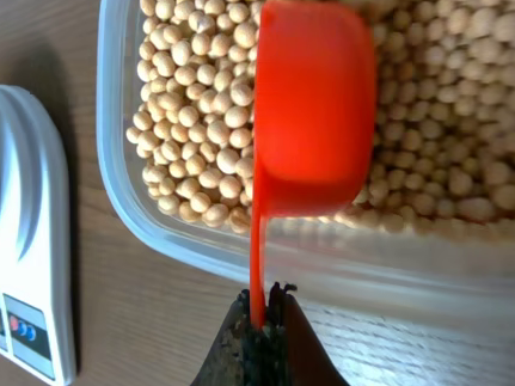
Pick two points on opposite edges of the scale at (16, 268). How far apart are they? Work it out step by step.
Physical size ≈ 21.9 cm
Edges: (2, 86), (26, 371)
Size in the image = √((26 − 2)² + (371 − 86)²) = 286 px
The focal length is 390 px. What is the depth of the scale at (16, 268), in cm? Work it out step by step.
Depth = focal length × physical size ÷ size in the image = 390 × 21.9 ÷ 286 = 29.9 cm
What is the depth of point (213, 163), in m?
0.128
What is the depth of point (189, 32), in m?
0.130
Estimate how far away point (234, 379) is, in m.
0.064
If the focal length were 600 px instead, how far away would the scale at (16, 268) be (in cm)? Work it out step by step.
Depth = focal length × physical size ÷ size in the image = 600 × 21.9 ÷ 286 = 45.9 cm
